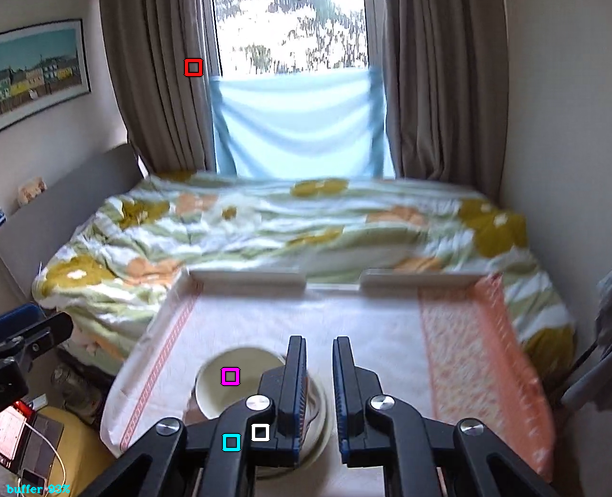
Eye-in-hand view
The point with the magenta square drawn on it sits 350 millimeters from the camera.
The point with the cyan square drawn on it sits 60 millimeters from the camera.
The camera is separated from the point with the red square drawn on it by 1335 millimeters.
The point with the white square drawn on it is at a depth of 69 millimeters.
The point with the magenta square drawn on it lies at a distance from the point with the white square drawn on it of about 316 millimeters.
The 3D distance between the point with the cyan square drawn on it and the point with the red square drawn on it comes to 1777 millimeters.
